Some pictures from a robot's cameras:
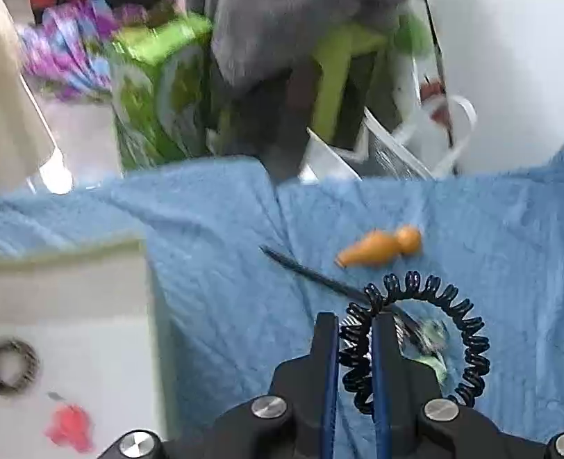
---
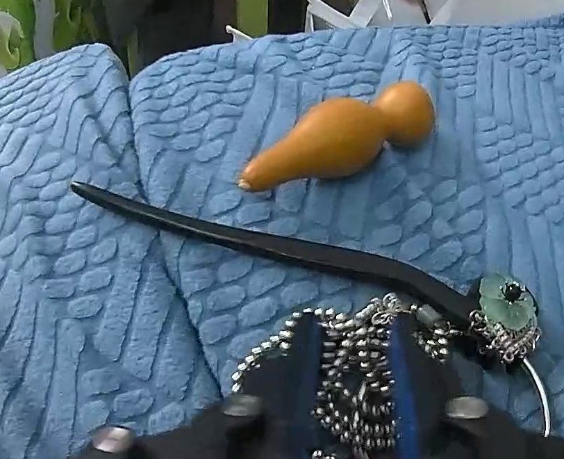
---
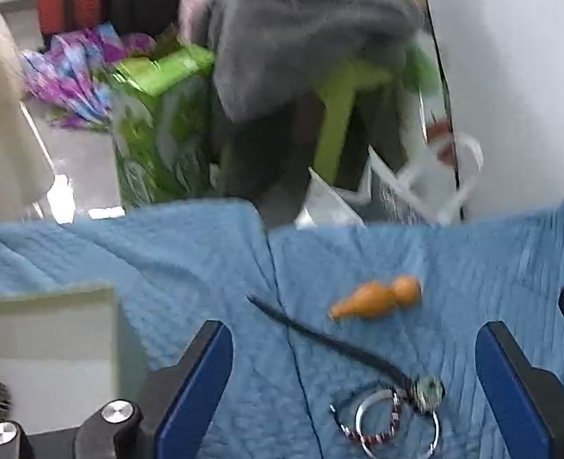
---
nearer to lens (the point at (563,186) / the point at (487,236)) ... The point at (487,236).
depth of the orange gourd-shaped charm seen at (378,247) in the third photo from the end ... 36.1 centimeters.
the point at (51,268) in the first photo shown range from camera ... 24.3 centimeters.
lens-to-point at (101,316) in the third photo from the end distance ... 30.6 centimeters.
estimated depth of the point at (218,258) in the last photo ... 36.5 centimeters.
